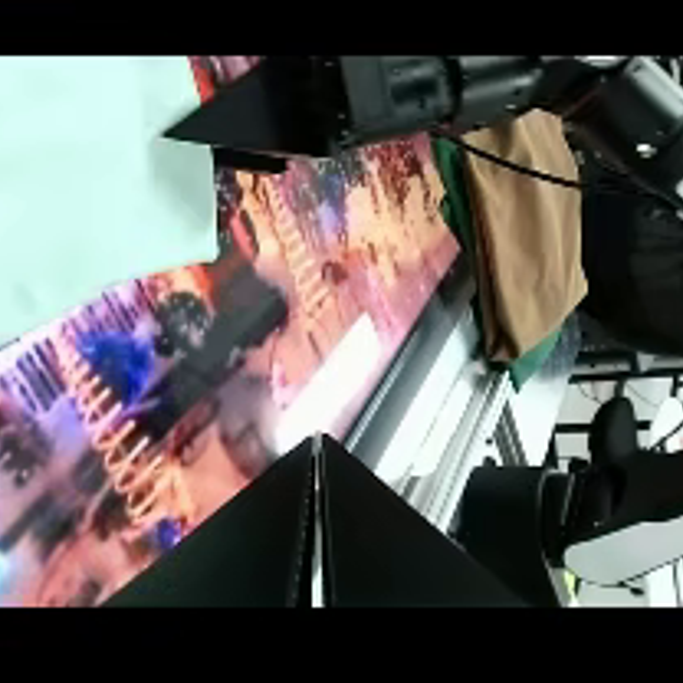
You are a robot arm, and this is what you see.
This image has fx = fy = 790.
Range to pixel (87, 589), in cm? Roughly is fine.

Its depth is about 12 cm.

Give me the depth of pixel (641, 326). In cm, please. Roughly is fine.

I'd say 162 cm.

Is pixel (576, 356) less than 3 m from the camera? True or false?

True.

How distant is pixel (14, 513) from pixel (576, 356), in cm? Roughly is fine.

roughly 97 cm

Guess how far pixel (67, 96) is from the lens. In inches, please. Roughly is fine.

Close to 14 in.

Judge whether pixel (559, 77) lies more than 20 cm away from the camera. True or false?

True.

